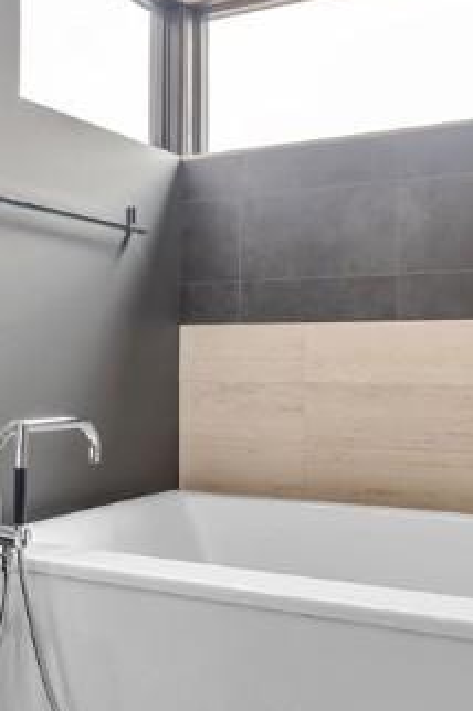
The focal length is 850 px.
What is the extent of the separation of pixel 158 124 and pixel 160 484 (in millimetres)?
1319

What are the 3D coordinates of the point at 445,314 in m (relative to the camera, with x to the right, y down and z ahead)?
(0.64, -0.13, 2.53)

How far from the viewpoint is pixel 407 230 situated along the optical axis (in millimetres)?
2612

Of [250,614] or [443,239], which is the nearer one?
[250,614]

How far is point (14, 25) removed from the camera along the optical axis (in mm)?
2458

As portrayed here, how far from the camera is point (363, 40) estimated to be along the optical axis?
9.31 feet

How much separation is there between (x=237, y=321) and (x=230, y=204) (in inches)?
16.2

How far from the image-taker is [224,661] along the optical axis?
1.65 meters

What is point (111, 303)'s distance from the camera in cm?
280

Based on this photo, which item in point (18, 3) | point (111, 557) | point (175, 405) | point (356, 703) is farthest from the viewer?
point (175, 405)

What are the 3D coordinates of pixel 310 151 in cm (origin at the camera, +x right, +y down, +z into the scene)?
(25, -68, 282)

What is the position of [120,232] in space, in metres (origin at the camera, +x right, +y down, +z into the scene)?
(-0.36, -0.40, 2.83)

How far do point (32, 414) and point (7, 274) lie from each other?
0.40m

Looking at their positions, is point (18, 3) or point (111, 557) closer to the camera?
point (111, 557)

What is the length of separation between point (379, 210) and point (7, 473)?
1.36 m

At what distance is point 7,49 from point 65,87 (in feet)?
1.24

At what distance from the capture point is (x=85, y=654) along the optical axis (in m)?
1.84

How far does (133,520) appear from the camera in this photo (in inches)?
102

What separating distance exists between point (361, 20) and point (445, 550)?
1.78m

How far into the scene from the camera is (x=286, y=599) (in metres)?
1.57

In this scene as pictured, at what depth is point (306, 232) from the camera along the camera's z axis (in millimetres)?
2815

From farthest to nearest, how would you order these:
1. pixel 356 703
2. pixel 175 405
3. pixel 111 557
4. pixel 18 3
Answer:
pixel 175 405
pixel 18 3
pixel 111 557
pixel 356 703
